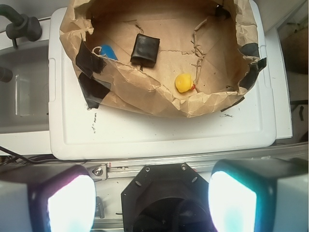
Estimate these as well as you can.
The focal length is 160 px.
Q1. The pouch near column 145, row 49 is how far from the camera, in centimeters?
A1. 28

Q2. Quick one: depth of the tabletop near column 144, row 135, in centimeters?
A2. 30

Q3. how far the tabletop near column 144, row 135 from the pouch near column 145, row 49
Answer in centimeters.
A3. 16

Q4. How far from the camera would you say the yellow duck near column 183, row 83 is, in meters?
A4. 0.28

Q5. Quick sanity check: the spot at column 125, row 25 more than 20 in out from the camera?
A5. nope

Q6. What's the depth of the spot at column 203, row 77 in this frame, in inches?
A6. 12

